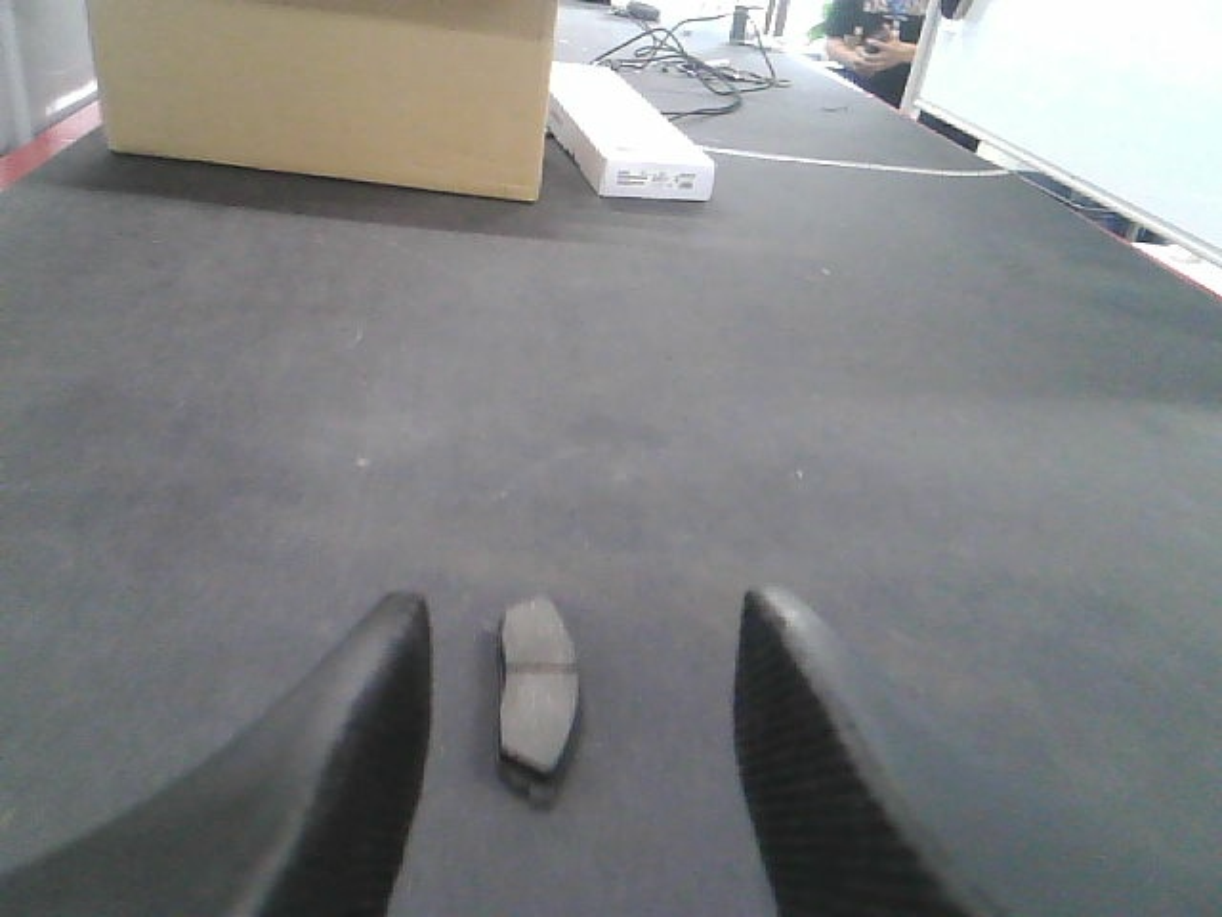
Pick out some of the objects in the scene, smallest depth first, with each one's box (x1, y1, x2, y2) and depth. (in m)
1. gray oblong object: [500, 596, 579, 797], 0.396 m
2. brown cardboard box: [88, 0, 556, 201], 0.985 m
3. white box: [548, 61, 716, 201], 1.151 m
4. whiteboard: [915, 0, 1222, 264], 1.307 m

